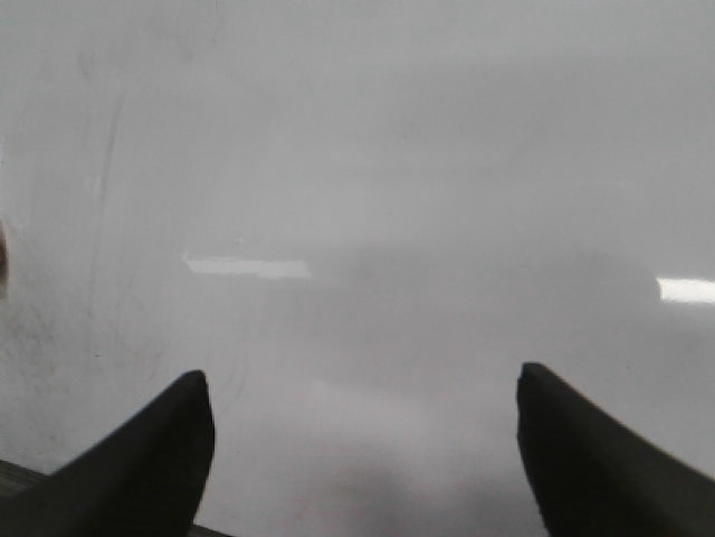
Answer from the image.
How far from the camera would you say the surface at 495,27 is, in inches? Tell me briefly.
The depth of the surface at 495,27 is 7.3 in.

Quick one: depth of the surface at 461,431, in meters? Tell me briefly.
In camera coordinates, the surface at 461,431 has a depth of 0.203 m.

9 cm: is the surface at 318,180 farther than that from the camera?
Yes.

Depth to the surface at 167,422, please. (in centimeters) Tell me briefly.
The estimated depth of the surface at 167,422 from the camera is 9.1 cm.

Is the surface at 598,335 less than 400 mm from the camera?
Yes.

